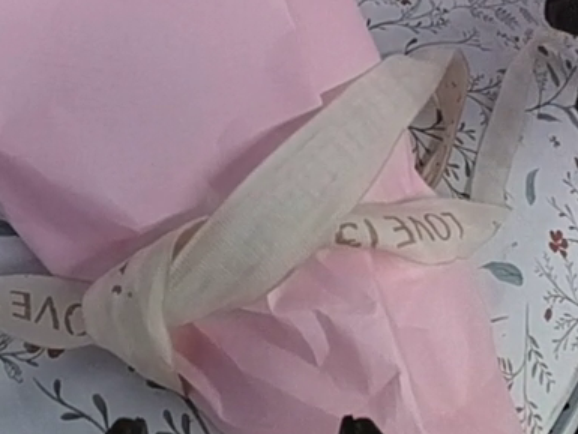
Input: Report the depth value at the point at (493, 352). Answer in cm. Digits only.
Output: 18.7
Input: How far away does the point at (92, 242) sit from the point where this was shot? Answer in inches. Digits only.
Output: 5.3
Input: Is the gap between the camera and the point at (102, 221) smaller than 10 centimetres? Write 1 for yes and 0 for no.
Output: 0
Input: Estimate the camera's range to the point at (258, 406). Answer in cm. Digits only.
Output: 13.7
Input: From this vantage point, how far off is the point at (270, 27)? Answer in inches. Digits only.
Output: 5.9
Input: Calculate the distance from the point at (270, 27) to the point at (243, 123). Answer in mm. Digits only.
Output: 33
